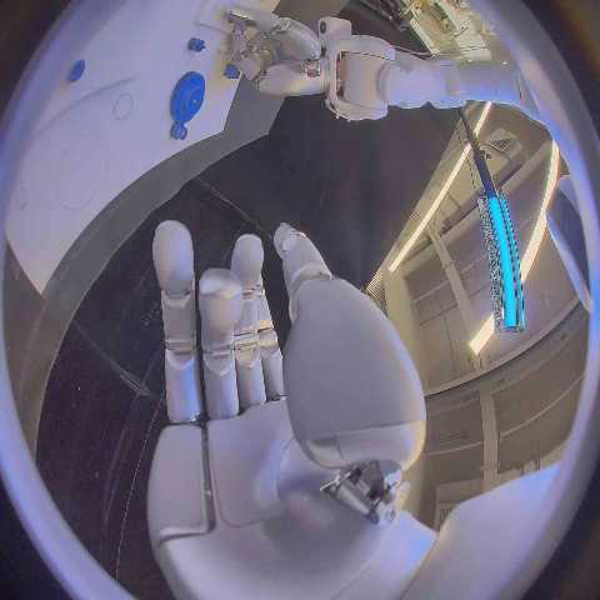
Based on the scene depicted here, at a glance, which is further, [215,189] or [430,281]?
[430,281]

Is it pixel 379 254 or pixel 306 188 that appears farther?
pixel 379 254

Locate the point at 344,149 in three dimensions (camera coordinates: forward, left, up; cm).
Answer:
(81.3, -29.0, 69.9)

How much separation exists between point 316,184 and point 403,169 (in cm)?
66.0

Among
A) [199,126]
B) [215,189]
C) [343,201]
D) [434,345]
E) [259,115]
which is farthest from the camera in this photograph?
[434,345]

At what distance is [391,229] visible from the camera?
1.143 metres

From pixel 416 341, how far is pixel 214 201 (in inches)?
111.49

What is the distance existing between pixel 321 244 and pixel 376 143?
659 millimetres

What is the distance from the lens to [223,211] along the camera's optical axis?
0.833m

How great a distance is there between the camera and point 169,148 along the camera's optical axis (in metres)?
0.174

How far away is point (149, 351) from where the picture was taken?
20.01 inches

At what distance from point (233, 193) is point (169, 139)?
0.729 meters

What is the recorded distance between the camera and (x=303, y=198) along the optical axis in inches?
36.58

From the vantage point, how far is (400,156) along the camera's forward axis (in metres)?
0.861

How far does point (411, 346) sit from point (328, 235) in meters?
1.868

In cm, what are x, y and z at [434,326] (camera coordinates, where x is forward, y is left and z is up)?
(219.3, -229.1, -36.7)

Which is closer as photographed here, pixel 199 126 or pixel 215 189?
pixel 199 126

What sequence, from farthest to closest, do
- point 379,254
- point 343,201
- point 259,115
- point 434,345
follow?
point 434,345 → point 379,254 → point 343,201 → point 259,115

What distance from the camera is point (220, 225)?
2.645 feet

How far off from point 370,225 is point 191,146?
1161 millimetres

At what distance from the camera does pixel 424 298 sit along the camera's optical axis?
7.926 ft

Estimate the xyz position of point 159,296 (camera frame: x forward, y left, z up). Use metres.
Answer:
(0.591, 0.584, 0.007)

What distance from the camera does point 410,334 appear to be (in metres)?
2.081
